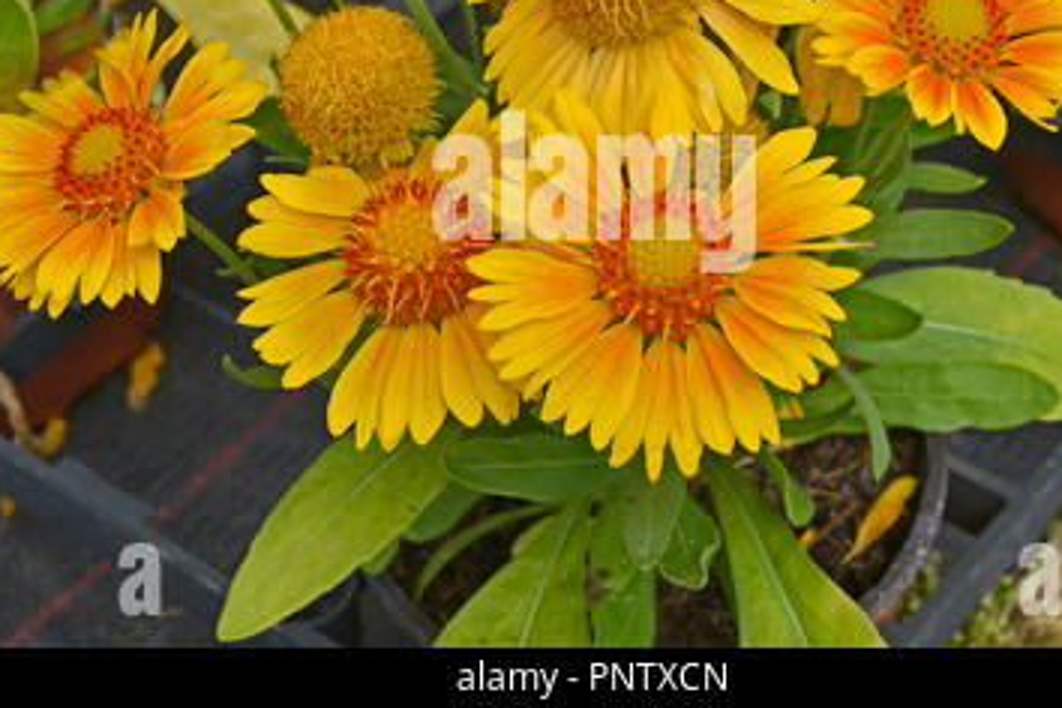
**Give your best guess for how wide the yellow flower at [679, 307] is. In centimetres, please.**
about 7.0 cm

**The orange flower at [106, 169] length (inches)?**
about 2.4 in

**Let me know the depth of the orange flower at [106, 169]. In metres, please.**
about 0.394 m

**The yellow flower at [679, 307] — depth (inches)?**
about 14.9 in

